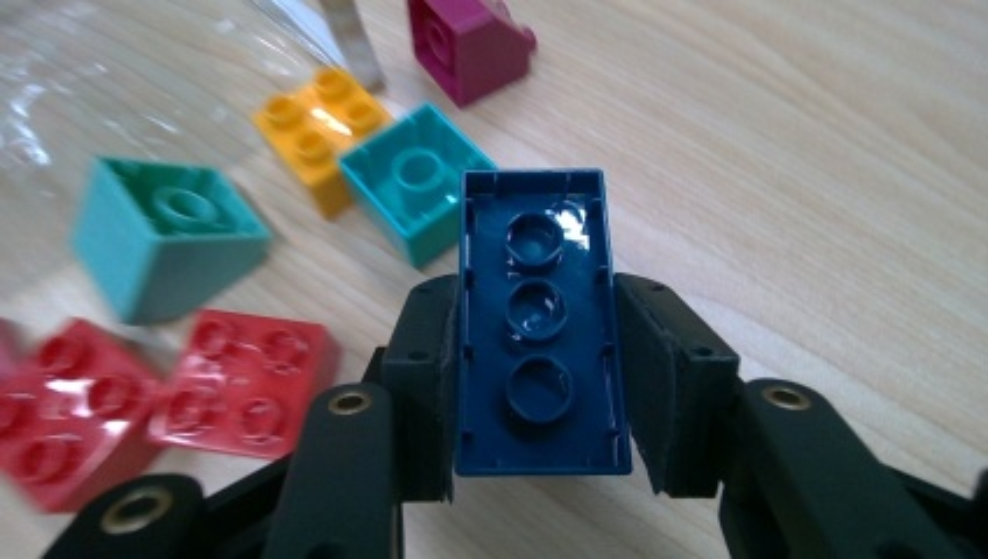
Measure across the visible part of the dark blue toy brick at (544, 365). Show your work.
Physical span ≈ 5.5 cm
Edge pixels: (544, 171), (544, 473)
Span in pixels = 473 − 171 = 302 px
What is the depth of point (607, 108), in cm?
17.3
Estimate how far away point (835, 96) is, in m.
0.178
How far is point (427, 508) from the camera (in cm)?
12.1
